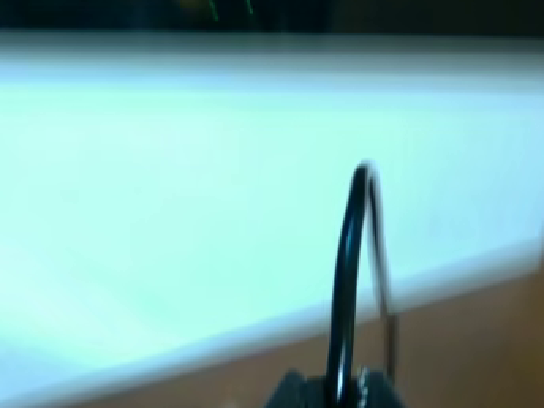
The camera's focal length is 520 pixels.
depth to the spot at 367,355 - 0.73m
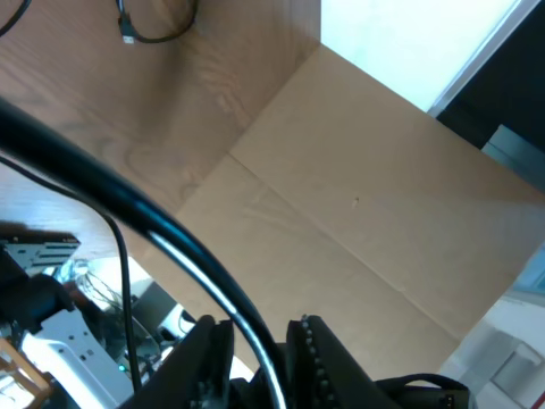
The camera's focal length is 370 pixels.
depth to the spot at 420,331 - 0.90m
